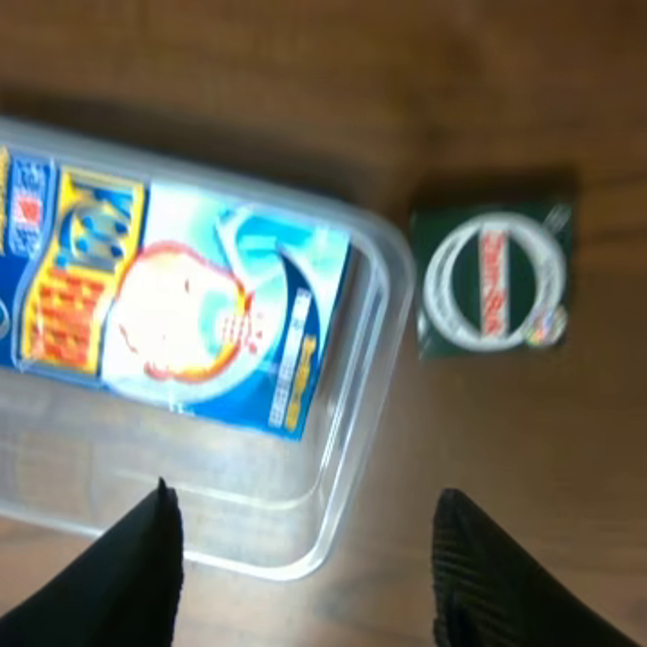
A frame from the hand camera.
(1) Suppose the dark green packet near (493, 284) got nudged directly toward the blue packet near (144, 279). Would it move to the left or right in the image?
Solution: left
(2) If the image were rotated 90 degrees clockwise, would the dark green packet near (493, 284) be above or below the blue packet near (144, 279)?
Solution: below
